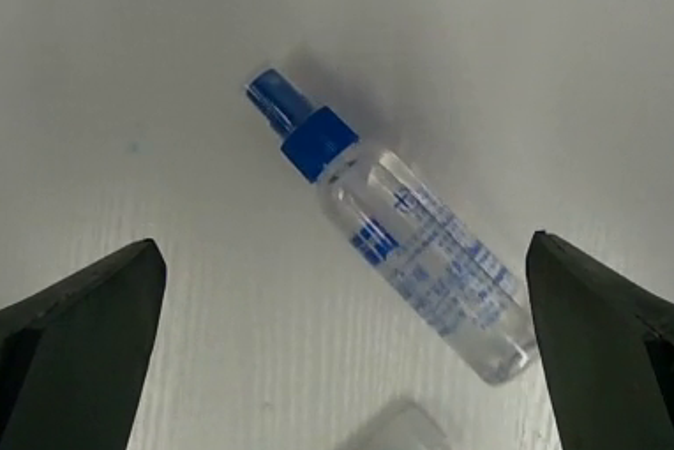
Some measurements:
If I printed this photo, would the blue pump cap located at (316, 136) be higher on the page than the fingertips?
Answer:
Yes
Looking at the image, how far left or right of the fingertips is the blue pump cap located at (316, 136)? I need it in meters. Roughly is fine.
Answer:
Left 0.01 meters
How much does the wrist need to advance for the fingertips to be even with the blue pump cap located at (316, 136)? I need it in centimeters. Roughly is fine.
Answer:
7 centimeters
